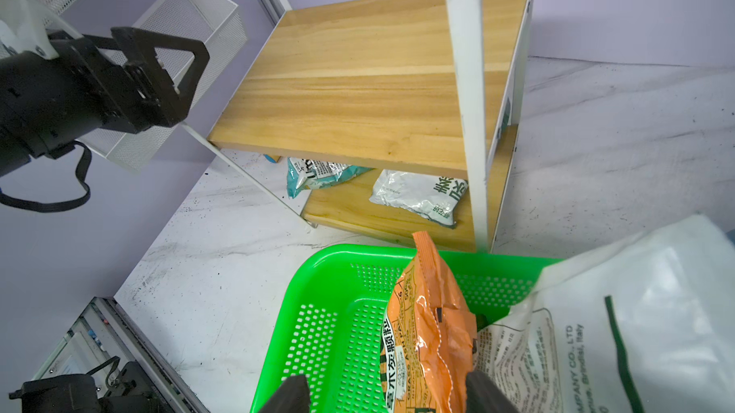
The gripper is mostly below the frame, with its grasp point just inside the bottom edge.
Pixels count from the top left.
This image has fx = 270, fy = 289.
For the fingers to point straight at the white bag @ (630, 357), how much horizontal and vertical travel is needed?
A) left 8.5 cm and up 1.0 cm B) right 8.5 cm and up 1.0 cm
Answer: B
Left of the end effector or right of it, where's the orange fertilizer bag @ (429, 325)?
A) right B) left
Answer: A
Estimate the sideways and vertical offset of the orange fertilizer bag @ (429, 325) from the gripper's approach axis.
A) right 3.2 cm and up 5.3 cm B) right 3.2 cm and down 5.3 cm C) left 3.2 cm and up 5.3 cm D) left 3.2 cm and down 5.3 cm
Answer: B
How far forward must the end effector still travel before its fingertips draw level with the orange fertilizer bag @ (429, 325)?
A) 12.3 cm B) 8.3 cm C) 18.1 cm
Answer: B
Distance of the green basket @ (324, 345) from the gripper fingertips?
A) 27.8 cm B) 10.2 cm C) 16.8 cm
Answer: A
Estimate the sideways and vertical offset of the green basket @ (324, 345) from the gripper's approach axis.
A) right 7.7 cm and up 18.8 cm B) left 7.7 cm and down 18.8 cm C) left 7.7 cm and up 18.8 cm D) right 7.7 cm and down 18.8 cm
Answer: B
